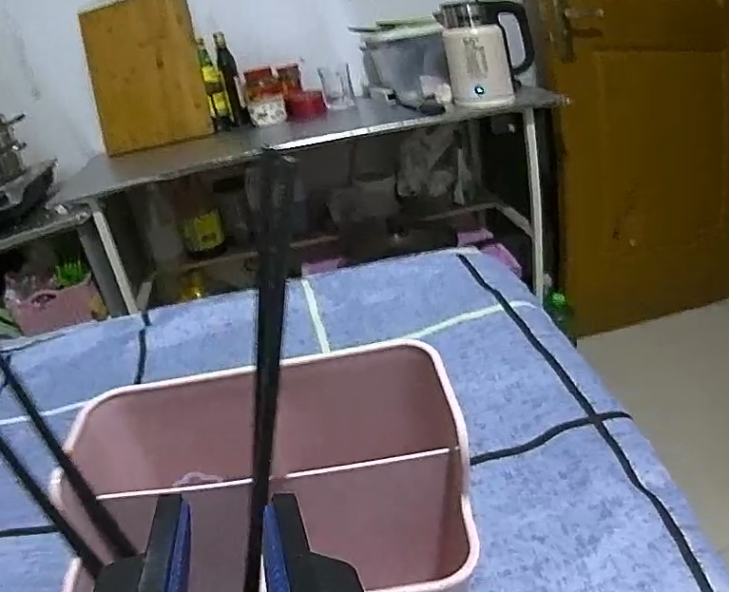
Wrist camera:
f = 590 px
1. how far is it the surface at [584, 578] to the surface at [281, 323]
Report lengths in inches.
8.4 inches
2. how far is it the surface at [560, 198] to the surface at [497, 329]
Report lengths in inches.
44.5 inches
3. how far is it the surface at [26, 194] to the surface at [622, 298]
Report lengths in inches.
64.0 inches
